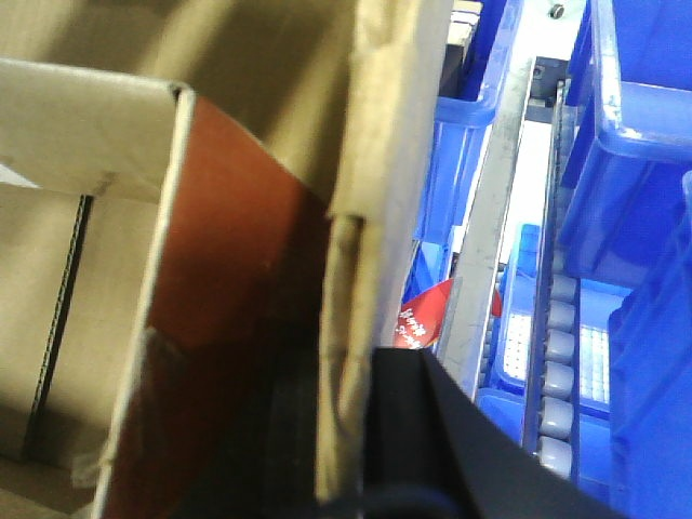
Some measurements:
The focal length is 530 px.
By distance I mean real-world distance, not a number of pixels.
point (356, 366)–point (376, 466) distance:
0.6in
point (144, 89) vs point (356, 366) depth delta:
1.7in
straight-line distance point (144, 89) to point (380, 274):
3.0in
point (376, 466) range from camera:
3.0in
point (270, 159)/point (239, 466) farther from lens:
point (270, 159)
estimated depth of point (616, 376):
17.5in
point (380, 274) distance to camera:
3.0in
